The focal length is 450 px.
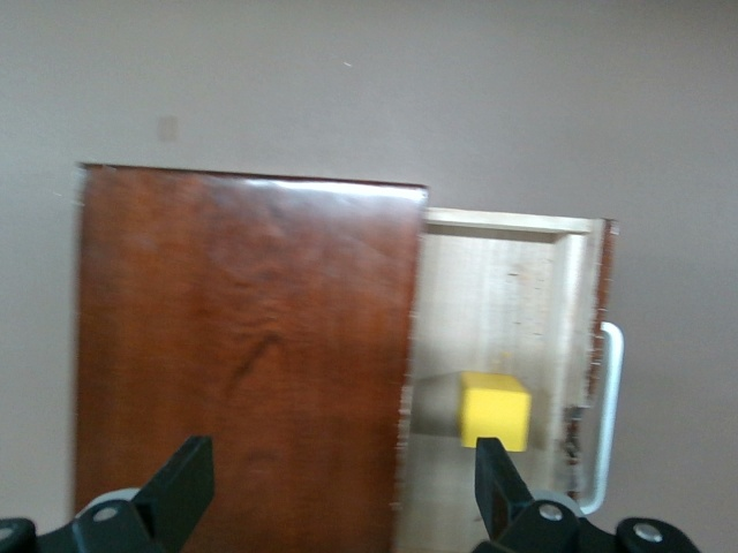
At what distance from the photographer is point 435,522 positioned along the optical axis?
16.19 inches

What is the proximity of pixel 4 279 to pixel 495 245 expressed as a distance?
0.61 metres

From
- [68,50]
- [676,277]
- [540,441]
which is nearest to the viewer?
[540,441]

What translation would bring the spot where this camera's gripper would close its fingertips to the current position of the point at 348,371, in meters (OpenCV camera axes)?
(-0.007, 0.002, 0.154)

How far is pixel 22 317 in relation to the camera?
22.61 inches

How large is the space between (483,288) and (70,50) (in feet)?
1.86

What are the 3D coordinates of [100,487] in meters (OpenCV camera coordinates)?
(-0.212, 0.161, 0.346)

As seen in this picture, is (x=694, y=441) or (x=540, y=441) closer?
(x=540, y=441)

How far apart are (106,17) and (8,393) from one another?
1.621 ft

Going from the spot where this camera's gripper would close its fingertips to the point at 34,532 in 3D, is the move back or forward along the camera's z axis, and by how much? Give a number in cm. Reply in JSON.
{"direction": "back", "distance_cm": 6.2}

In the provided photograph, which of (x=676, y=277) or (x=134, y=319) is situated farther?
(x=676, y=277)

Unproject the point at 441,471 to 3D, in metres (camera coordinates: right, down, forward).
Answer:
(0.063, 0.174, 0.407)

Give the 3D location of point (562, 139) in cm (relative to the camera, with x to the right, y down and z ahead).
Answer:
(21.0, -15.7, 49.2)

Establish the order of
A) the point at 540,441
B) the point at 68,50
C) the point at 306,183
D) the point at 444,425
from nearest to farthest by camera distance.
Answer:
the point at 306,183
the point at 540,441
the point at 444,425
the point at 68,50

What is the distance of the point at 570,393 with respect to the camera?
34.6 centimetres

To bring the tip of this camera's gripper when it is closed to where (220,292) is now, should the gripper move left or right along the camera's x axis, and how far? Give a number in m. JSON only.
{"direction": "left", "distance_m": 0.100}

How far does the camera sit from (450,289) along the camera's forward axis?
1.293ft

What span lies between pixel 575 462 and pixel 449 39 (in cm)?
44.3

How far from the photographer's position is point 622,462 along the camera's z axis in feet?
1.68

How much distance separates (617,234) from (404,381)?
12.99 inches

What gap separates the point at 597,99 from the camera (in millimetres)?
485

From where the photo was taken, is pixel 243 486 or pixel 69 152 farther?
pixel 69 152

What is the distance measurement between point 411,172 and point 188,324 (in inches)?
11.81

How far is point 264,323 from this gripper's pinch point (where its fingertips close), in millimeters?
175

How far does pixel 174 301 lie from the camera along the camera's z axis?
0.33 meters

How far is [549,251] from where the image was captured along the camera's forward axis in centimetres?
38.2

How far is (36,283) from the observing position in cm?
56.9
